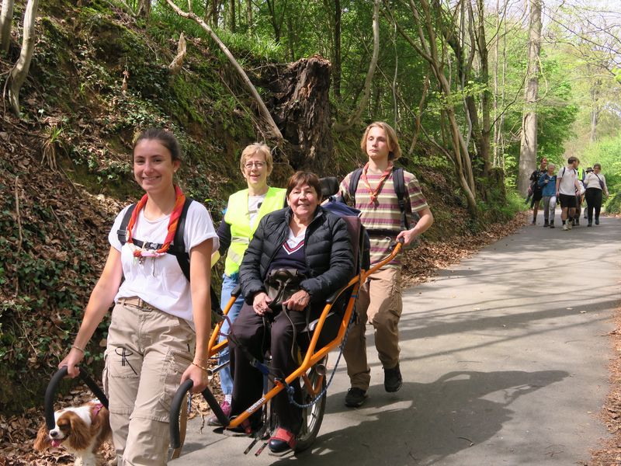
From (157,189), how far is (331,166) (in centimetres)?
1084

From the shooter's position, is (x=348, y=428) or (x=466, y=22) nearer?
(x=348, y=428)

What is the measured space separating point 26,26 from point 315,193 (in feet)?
17.2

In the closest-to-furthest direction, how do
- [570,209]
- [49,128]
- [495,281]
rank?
[49,128] < [495,281] < [570,209]

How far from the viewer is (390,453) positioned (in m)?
4.56

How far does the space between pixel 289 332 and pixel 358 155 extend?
1288 cm

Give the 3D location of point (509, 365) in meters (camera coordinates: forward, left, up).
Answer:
(6.52, -2.17, -1.44)

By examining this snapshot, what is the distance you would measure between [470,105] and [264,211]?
17784mm

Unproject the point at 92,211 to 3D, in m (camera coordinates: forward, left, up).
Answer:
(7.29, 2.65, 0.26)

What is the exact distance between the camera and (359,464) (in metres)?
4.38

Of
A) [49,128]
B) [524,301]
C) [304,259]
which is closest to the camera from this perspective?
[304,259]

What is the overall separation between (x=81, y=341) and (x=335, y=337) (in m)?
1.80

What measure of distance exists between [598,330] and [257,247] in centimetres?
540

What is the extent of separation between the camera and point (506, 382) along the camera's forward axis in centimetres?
599

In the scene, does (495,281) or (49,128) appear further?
(495,281)

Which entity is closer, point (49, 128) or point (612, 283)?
point (49, 128)

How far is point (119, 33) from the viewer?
10.1m

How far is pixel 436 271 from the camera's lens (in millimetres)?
12484

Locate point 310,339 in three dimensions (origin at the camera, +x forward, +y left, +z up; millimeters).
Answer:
(4184, -3, -740)

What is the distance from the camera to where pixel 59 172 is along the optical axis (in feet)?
24.3

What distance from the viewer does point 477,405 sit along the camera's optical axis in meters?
5.46

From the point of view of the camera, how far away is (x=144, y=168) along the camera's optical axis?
3.21 metres

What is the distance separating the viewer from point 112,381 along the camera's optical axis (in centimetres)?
321
